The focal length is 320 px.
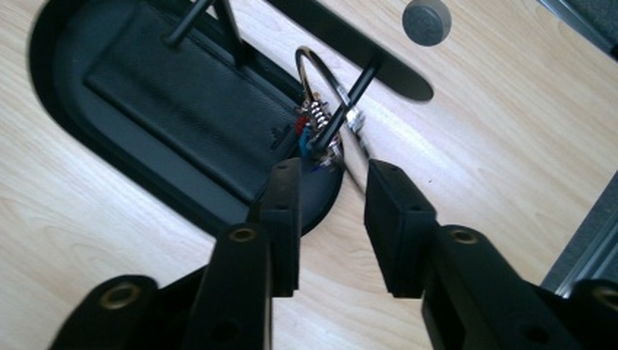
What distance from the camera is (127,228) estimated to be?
29.6cm

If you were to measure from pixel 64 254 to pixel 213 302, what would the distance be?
1.053 ft

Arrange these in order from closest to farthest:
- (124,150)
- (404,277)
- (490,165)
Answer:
(404,277)
(124,150)
(490,165)

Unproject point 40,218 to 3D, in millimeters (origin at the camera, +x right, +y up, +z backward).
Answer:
(-248, -39, -291)

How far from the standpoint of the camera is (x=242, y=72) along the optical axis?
0.297 meters

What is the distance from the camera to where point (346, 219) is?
309 mm

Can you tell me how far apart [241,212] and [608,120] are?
0.385 metres

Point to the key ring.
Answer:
(314,72)

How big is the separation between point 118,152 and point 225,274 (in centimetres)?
28.3

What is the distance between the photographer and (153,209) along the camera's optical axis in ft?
0.973

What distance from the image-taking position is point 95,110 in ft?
0.952

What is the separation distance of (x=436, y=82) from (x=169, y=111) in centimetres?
25.9

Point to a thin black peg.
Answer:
(354, 98)

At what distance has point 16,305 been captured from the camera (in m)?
0.292

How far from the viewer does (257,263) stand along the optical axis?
2.60 inches

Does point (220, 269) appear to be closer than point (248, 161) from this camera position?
Yes

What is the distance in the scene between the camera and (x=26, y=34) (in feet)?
0.939

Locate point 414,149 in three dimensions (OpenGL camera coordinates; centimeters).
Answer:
(10.6, 2.6, -31.2)

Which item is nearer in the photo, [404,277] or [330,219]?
[404,277]
